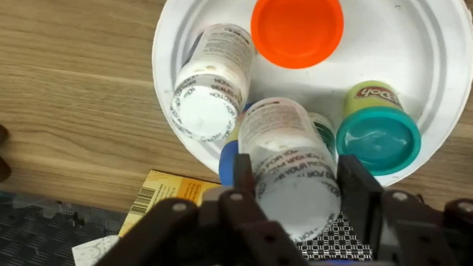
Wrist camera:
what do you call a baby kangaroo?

A baby kangaroo is called a joey.

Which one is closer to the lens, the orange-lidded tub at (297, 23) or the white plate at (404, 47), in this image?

the orange-lidded tub

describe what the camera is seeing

A dark gripper is at a white bottle over a white plate that also holds another white bottle and colorful lidded tubs, all on a wooden surface.

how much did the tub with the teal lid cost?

can't tell from the photo

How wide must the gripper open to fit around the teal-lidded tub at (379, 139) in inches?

1.9 inches

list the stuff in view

white plate, white bottles, lidded tubs, yellow package, dark gripper, wooden surface

